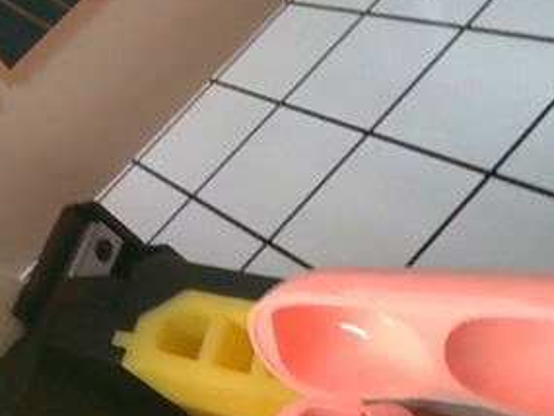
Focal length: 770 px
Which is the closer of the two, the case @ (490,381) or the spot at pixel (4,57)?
The case @ (490,381) is the nearer one.
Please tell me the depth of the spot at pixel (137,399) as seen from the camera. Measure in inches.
That's 6.2 in.
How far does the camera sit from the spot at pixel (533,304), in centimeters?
Roughly 10.1 cm.
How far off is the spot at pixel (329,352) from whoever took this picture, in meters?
Close to 0.124 m.
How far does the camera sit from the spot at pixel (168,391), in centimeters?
Roughly 14.9 cm.
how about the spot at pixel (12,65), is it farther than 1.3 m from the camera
No
